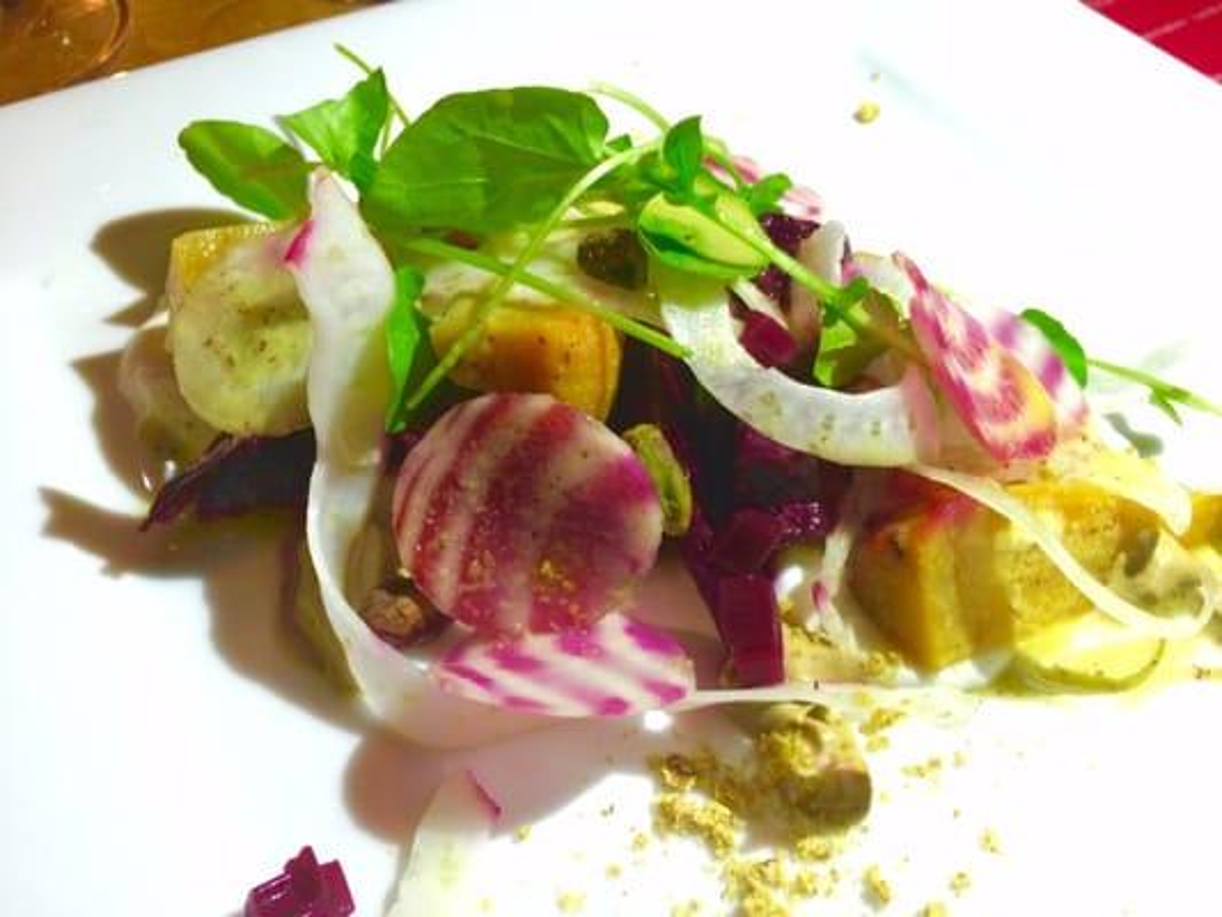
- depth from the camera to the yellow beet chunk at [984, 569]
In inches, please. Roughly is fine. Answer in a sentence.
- The camera is 12 inches from the yellow beet chunk at [984, 569].
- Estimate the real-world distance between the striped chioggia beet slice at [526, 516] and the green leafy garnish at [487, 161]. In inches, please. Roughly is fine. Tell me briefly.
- Looks like 2 inches.
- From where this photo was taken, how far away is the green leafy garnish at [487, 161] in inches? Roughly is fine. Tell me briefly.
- Estimated at 12 inches.
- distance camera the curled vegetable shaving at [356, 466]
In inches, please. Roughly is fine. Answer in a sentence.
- The camera is 12 inches from the curled vegetable shaving at [356, 466].
